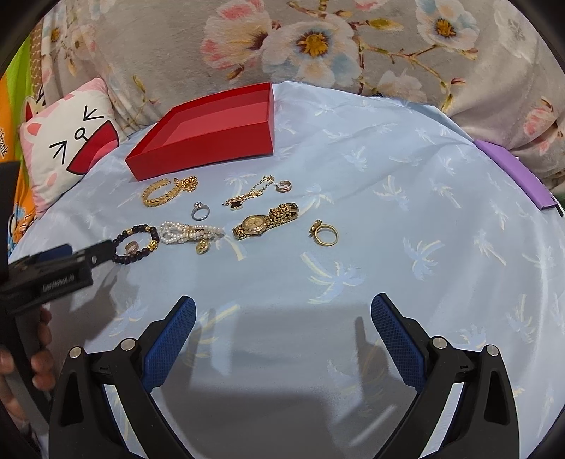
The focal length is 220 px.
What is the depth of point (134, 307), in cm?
14.4
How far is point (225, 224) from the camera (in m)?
0.205
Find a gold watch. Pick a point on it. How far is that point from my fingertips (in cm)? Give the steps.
Where the fingertips would meet: at (285, 297), depth ≈ 12.9 cm
Gold watch: at (254, 225), depth ≈ 19.2 cm
Ahead = object depth - fingertip depth = 19.2 - 12.9 = 6.3 cm
Right of the fingertips ≈ -2.8 cm
Down from the fingertips ≈ -4.7 cm
Distance = √(ahead² + right² + down²) = √(6.3² + (-2.8)² + (-4.7)²) = 8.3 cm
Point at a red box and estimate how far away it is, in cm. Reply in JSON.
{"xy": [228, 131], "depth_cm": 25.4}
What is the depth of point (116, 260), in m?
0.178
